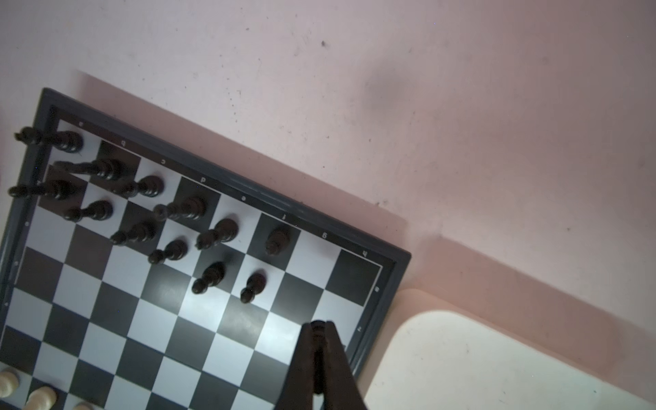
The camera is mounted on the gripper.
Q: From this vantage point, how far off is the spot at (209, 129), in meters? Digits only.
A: 0.161
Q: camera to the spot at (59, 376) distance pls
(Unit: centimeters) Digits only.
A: 16.1
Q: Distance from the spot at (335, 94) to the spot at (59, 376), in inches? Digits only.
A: 10.5
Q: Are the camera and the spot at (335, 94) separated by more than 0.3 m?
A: no
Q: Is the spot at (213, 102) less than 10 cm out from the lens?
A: no
